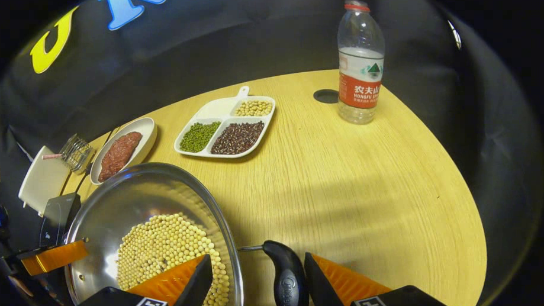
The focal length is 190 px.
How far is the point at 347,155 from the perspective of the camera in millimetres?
234

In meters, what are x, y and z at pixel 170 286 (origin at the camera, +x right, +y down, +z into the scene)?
(-0.058, 0.085, 0.072)

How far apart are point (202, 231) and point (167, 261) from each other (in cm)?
6.5

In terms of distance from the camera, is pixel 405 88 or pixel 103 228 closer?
pixel 103 228

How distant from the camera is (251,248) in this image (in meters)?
0.17

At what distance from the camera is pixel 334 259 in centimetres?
14.6

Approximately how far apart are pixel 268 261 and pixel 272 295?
4.0 centimetres

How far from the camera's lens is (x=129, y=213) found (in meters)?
0.20

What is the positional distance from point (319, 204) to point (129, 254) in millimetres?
264

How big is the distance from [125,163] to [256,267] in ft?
1.15

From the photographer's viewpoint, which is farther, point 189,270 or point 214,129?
point 214,129

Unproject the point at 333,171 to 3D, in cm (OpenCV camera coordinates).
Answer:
(7.5, 2.3, 22.1)

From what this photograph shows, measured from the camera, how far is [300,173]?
22.8cm

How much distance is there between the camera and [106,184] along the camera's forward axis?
0.18 meters

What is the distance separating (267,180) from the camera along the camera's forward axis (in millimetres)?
229

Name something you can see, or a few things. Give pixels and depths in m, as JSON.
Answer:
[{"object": "pot", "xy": [138, 200], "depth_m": 0.201}]

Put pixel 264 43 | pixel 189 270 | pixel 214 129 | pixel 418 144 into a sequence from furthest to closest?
pixel 264 43 → pixel 214 129 → pixel 418 144 → pixel 189 270

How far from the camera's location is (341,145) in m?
0.25
